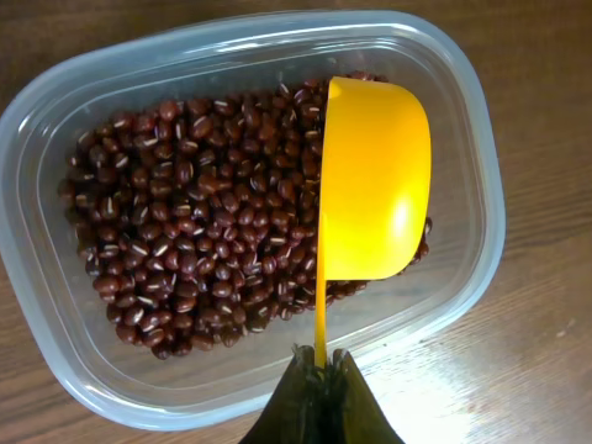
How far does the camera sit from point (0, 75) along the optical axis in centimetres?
17.3

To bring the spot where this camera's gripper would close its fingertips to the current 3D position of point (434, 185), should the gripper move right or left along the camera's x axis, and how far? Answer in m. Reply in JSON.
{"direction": "right", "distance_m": 0.072}

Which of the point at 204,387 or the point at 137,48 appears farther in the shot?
the point at 204,387

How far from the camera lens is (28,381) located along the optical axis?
0.598ft

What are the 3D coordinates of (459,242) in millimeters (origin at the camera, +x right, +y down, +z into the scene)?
(97, 12, 231)

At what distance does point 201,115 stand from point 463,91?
0.095 metres

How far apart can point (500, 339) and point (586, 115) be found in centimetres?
15.9

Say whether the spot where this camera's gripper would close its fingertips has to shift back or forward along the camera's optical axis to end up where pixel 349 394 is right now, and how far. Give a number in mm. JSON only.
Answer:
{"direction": "back", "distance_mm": 26}

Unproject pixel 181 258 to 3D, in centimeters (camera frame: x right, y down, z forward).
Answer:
(-4.0, 1.3, 14.5)

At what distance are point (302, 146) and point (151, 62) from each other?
0.062 m

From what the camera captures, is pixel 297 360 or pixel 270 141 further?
pixel 270 141

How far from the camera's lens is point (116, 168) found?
13.7 centimetres

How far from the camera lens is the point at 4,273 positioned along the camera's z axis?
177 millimetres

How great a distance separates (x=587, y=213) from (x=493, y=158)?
0.167m

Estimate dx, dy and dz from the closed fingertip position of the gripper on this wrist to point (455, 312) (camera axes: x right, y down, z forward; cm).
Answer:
(5.3, 0.0, 5.3)

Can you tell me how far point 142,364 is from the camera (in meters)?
0.193

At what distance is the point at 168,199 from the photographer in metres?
0.143

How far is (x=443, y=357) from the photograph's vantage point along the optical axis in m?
0.235

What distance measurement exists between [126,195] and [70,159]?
0.019m

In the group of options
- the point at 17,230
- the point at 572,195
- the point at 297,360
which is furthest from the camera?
the point at 572,195

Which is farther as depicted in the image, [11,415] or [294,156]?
[11,415]

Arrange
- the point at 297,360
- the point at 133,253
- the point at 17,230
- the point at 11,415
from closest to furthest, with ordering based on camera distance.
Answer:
the point at 297,360 → the point at 17,230 → the point at 133,253 → the point at 11,415

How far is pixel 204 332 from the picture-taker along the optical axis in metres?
0.154

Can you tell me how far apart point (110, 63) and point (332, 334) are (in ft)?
0.533

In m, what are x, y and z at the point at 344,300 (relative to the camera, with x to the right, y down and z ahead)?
(0.027, 0.042, 0.216)

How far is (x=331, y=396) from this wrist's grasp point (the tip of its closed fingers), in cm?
2.3

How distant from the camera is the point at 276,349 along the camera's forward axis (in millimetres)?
208
